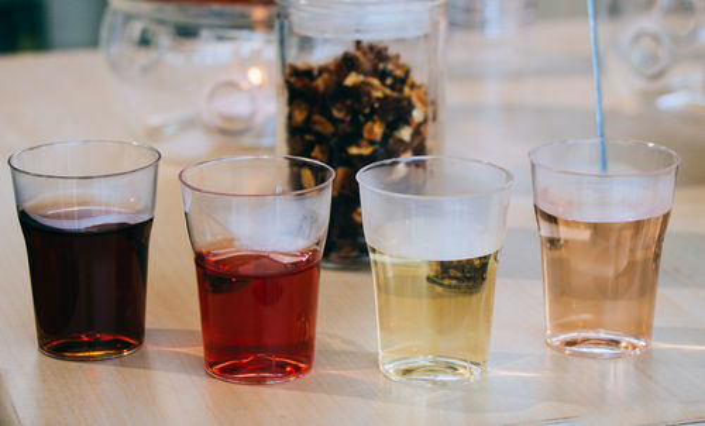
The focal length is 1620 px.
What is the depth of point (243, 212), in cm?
58.0
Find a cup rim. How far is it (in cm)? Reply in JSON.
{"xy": [257, 157], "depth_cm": 62.5}
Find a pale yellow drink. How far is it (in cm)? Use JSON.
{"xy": [433, 315], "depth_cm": 58.9}
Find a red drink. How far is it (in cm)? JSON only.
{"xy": [258, 313], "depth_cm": 58.9}
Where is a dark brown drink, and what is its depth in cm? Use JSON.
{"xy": [88, 280], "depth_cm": 60.6}
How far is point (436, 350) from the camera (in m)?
0.596
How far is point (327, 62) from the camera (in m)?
0.699
